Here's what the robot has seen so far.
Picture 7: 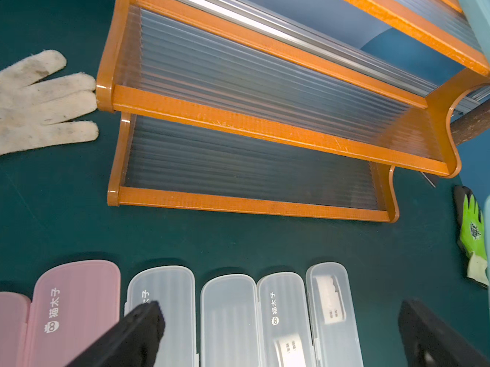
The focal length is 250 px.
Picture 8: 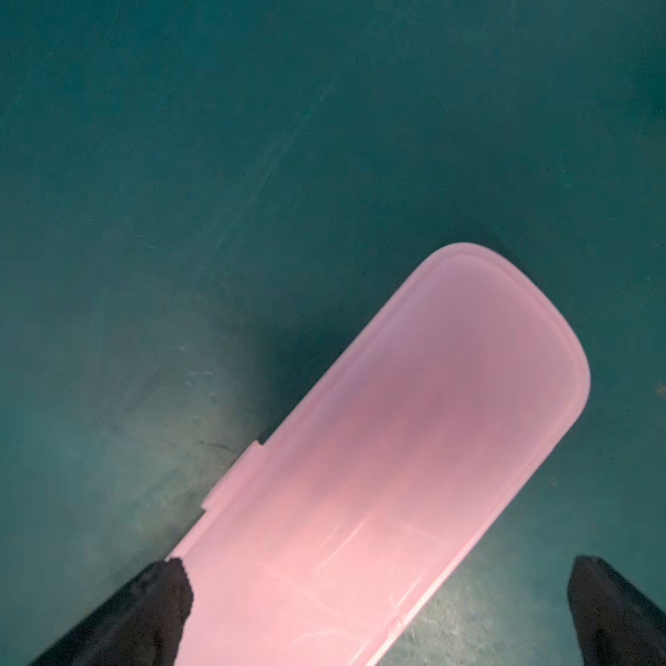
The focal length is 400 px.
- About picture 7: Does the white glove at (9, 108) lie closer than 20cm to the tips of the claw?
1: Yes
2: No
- 2
